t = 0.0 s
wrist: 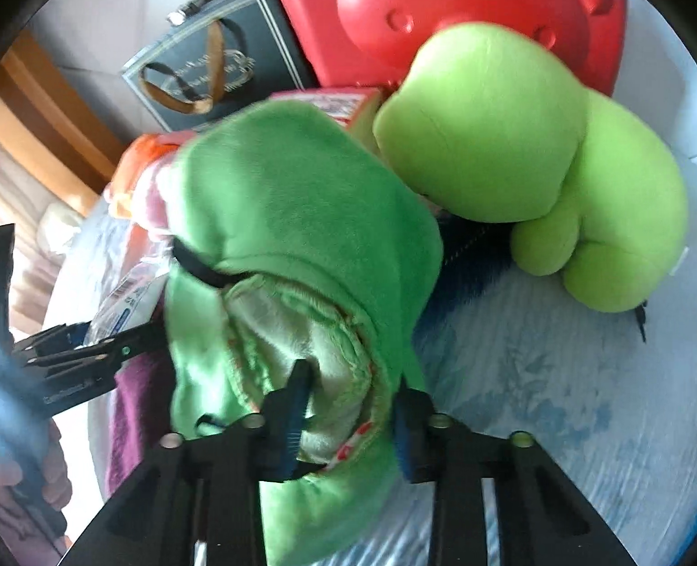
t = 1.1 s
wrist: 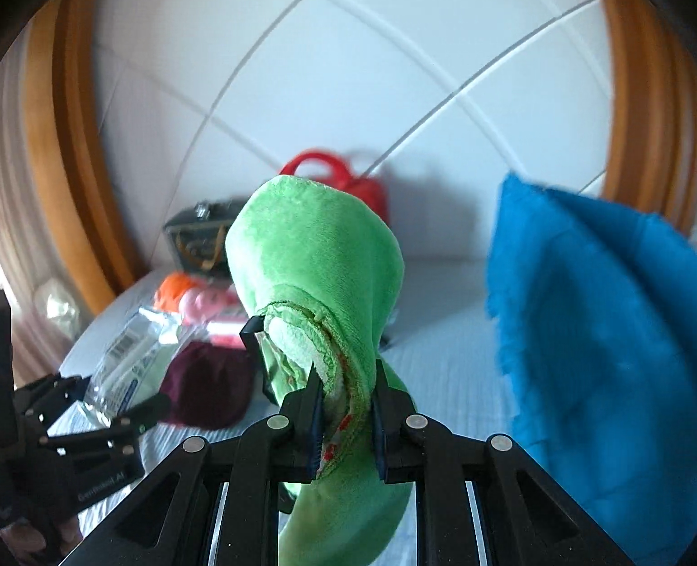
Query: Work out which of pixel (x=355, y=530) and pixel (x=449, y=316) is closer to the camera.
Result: It looks like pixel (x=355, y=530) is nearer.
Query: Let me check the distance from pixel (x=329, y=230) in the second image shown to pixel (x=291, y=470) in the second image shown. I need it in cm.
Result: roughly 9.0 centimetres
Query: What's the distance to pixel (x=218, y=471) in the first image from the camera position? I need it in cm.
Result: 5.1 centimetres or so.
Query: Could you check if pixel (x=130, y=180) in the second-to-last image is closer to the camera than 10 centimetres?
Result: No.
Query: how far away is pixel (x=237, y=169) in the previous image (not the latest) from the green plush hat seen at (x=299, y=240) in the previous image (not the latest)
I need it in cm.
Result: Roughly 3.6 centimetres.
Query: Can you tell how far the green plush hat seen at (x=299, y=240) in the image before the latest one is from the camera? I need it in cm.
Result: About 9.1 centimetres from the camera.
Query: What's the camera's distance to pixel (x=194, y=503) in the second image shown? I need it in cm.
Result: I'd say 4.1 centimetres.
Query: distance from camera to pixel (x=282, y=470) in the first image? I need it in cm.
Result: About 6.3 centimetres.
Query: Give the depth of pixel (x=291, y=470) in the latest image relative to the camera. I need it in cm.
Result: 6.1 centimetres or so.
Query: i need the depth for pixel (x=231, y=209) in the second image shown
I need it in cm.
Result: Roughly 59.4 centimetres from the viewpoint.
